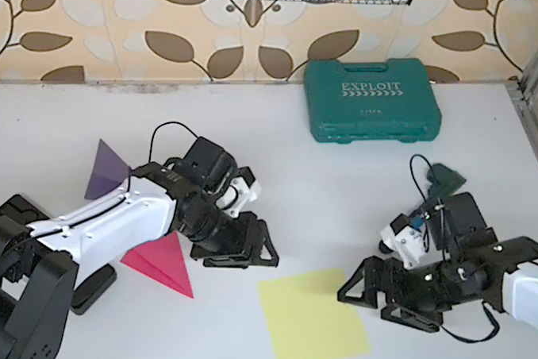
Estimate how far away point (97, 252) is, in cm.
54.7
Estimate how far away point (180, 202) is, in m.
0.669
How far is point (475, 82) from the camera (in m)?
1.256
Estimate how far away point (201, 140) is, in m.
0.756
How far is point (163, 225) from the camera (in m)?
0.650
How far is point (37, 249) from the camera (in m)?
0.518
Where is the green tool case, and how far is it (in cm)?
(371, 98), 113.8 cm
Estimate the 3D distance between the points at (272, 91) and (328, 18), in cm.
18.9
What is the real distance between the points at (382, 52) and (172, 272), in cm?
63.5
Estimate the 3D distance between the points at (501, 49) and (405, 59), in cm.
19.4
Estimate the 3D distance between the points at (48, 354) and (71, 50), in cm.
80.4
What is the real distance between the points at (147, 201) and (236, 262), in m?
0.221
